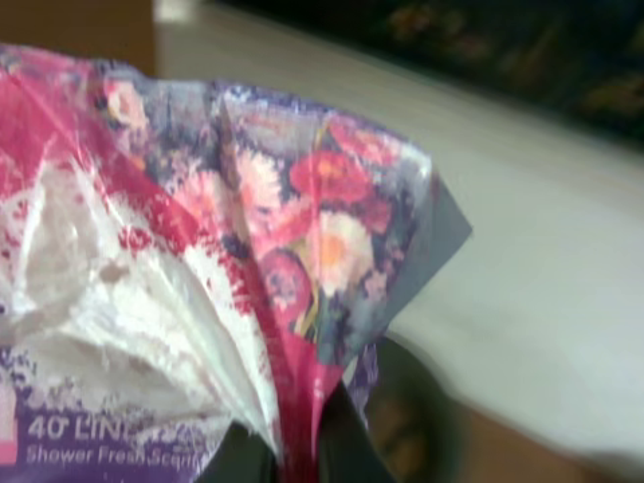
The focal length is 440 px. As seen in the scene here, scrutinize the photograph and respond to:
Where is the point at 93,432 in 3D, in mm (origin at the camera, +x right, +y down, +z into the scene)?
(-50, 42, 93)

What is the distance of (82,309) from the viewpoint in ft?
0.312

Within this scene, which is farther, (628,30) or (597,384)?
(597,384)

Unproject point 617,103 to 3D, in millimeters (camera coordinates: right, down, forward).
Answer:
(296, -138, 448)

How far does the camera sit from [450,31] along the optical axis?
48.0 cm

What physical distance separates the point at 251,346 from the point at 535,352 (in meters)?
0.592

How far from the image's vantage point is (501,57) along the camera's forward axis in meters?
0.470

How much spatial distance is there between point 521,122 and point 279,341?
0.462 metres

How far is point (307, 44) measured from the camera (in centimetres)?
51.6

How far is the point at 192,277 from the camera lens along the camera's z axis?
8.9 centimetres

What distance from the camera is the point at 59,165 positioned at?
0.331ft

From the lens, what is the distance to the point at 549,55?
453mm

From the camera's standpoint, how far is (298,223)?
0.307ft

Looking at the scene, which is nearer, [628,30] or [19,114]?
[19,114]

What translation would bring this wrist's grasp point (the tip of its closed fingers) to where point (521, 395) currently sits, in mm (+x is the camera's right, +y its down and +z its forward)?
(288, 185, 535)

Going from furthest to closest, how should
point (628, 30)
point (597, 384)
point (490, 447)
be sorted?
point (490, 447), point (597, 384), point (628, 30)

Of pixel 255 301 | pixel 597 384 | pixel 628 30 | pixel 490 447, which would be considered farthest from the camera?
pixel 490 447

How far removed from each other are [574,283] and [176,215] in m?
0.529

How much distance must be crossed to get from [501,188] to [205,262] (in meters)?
0.463

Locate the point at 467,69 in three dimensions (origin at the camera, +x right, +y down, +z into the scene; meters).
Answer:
(0.160, -0.190, 0.487)

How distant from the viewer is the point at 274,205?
0.095 metres

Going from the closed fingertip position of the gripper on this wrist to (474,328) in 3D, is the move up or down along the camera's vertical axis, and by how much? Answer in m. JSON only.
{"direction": "down", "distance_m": 0.084}

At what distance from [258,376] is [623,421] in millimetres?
679

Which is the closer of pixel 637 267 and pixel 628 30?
pixel 628 30

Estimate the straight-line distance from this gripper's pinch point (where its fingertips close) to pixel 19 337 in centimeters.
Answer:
6.5

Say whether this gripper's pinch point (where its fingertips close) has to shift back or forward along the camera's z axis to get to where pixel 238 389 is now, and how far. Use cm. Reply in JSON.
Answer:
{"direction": "back", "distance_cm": 1.7}
